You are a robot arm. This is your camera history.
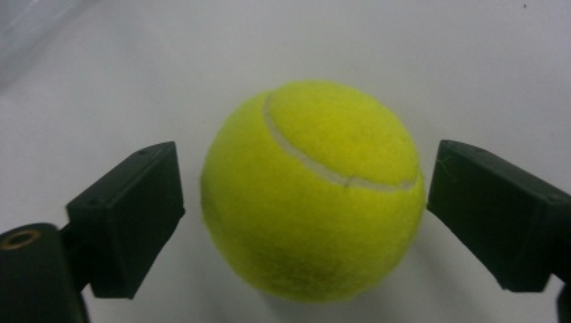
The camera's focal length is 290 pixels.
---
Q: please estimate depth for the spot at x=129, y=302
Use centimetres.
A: 12.7
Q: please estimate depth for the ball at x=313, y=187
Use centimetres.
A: 7.1
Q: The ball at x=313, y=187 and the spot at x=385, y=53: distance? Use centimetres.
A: 9.9
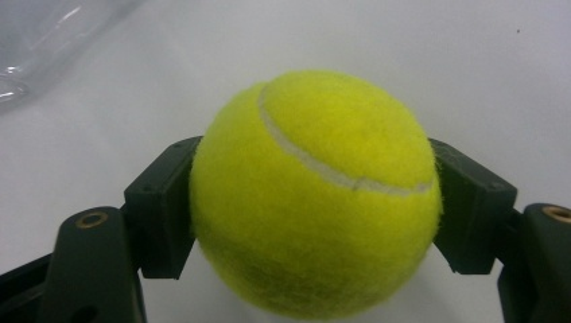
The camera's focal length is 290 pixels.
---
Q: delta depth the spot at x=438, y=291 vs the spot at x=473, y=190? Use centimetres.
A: 5.6
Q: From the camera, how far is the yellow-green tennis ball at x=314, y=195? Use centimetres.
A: 6.3
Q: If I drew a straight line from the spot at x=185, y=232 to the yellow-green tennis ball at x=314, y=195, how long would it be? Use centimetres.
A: 4.1
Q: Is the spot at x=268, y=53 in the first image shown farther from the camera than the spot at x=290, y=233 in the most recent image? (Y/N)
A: Y.
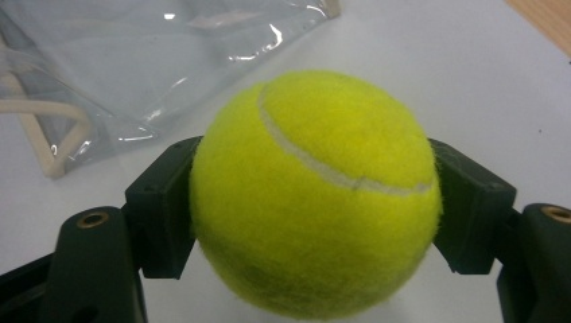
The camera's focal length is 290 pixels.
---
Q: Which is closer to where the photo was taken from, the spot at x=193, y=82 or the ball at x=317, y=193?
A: ball at x=317, y=193
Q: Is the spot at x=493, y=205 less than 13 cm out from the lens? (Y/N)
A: Y.
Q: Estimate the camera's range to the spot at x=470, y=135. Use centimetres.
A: 19.4
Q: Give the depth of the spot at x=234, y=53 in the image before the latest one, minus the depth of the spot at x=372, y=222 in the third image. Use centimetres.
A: 9.6
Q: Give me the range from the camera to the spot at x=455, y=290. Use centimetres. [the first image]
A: 11.9
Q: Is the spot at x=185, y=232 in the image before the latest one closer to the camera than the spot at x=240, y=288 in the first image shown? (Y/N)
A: Y.
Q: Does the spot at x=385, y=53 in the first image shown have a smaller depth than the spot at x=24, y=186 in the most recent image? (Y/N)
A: Y.
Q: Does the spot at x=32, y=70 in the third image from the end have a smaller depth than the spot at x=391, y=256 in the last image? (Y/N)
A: N.
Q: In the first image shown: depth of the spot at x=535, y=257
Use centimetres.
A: 6.6
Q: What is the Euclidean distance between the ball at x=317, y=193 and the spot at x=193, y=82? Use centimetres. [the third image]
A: 19.0
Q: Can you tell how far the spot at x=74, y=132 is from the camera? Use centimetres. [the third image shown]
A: 18.9
